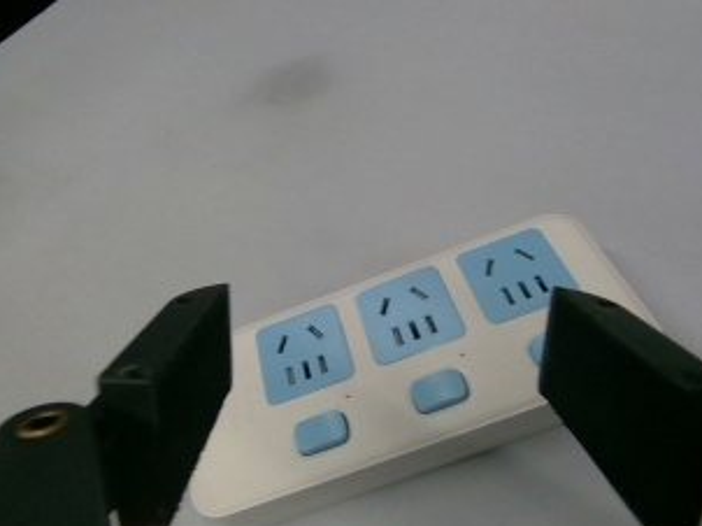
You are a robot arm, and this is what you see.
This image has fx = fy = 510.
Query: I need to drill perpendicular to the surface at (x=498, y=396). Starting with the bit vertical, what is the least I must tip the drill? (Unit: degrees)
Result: 3°
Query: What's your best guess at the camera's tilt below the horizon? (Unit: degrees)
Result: 51°
